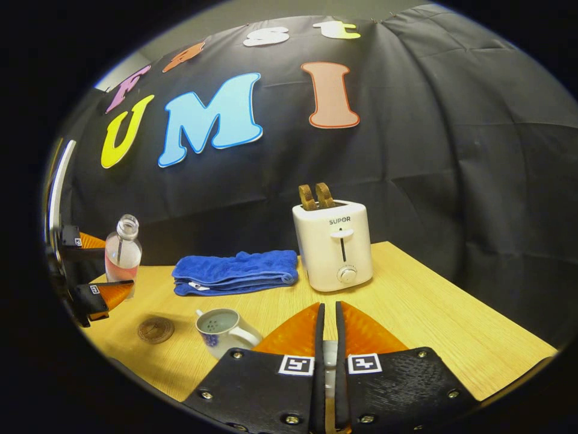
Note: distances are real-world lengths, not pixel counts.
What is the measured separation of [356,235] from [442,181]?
0.355 m

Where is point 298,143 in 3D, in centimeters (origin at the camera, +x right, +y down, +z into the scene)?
(2.0, -23.3, 50.4)

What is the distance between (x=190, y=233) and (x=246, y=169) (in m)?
0.275

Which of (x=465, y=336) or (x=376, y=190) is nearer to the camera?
(x=465, y=336)

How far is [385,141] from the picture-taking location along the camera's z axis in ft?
1.635

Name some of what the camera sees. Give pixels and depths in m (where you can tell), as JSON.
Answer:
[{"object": "white toaster", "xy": [333, 244], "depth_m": 0.299}, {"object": "coaster", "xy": [155, 330]}, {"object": "teapot lid", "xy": [330, 352]}, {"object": "folded blue towel", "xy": [236, 271], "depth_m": 0.409}, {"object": "wooden table", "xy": [435, 319], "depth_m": 0.161}, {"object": "open teapot", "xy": [221, 328]}]

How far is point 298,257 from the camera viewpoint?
0.532 meters

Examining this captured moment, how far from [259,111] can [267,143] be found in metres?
0.121

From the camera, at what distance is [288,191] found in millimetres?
524

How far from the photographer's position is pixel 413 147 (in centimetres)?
44.5

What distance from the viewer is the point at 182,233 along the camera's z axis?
53.6 centimetres

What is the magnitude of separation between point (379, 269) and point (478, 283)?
331mm

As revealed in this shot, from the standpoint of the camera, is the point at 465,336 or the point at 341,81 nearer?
the point at 465,336

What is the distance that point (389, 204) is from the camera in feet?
1.703

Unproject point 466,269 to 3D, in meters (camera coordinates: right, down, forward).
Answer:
(0.490, 0.170, 0.352)

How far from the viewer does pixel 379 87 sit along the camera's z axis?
47.1 cm

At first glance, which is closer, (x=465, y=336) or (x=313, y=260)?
(x=465, y=336)

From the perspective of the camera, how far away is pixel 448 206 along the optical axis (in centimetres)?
39.5
